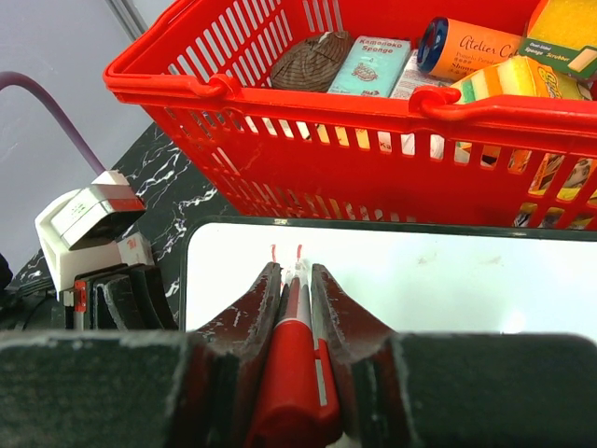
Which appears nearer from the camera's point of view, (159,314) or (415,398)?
(415,398)

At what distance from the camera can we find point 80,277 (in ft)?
0.786

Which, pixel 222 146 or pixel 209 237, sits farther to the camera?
pixel 222 146

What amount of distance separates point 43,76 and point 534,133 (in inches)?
27.05

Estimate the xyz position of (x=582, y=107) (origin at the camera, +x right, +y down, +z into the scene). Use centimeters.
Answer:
(12.5, -5.4, 16.1)

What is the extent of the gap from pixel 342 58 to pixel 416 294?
346 millimetres

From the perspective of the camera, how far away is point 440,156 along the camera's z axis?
242 mm

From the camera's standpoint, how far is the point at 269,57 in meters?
0.492

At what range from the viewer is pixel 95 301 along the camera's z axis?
0.228 meters

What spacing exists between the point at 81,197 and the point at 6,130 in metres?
0.467

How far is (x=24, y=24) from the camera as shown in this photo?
1.776 feet

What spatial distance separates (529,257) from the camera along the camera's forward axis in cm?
18.1

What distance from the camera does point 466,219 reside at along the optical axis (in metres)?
0.279

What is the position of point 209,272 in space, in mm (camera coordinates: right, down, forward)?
(-62, 29, 244)

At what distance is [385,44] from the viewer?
1.460ft

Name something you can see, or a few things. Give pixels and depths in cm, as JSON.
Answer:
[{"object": "red marker", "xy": [294, 374], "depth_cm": 7.2}]

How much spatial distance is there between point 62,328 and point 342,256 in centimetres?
18.0

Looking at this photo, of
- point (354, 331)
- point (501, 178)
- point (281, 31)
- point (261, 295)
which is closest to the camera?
point (354, 331)
